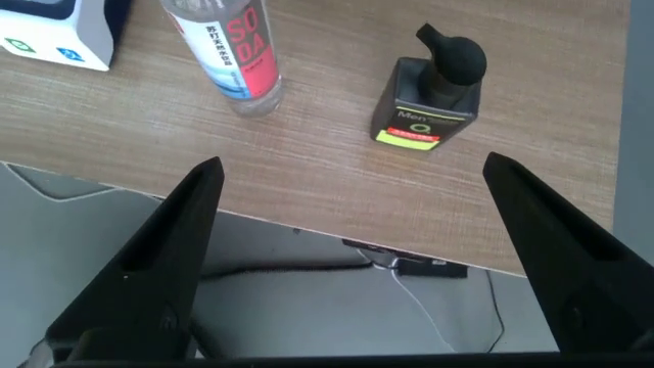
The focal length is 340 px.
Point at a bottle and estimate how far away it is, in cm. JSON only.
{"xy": [427, 106], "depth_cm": 23.0}
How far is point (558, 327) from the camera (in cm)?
8.1
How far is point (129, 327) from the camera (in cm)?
6.2
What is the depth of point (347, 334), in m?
1.002
